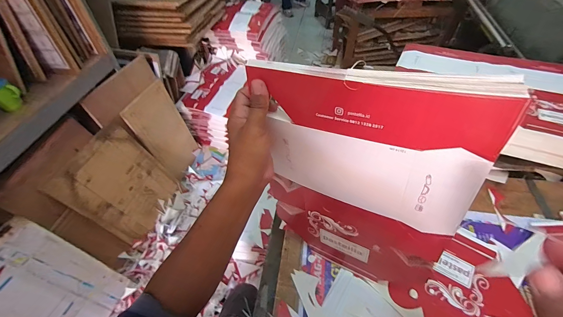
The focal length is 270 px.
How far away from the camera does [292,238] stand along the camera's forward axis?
0.58m

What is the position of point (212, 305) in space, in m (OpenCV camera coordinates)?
(-0.285, 0.607, 1.112)

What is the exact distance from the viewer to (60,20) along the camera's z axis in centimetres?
99.4

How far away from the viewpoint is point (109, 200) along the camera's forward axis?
122.3cm

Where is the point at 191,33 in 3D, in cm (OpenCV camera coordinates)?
(-51.3, -71.4, 153.2)

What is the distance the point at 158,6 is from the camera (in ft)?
4.53

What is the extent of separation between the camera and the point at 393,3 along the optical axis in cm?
172.4

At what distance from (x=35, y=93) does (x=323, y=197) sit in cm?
118.4

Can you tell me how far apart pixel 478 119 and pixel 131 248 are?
1.45 metres

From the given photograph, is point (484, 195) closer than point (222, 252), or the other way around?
point (222, 252)

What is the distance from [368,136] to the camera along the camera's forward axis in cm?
29.1

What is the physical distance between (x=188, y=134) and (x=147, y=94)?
36.8 centimetres

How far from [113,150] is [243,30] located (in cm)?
116.8

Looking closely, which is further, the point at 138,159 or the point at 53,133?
the point at 138,159

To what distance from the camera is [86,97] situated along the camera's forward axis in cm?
114.7

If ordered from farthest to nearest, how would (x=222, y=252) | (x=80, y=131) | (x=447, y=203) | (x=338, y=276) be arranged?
(x=80, y=131) > (x=338, y=276) > (x=222, y=252) > (x=447, y=203)

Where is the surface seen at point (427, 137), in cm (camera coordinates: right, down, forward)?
(14.5, -2.1, 26.6)

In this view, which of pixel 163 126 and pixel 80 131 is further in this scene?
pixel 163 126

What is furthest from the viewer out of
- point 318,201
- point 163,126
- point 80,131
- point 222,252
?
point 163,126

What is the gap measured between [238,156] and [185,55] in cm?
159.9

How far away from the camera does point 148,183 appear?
4.539ft

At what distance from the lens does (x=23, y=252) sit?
903 mm

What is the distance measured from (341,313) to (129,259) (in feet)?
3.83
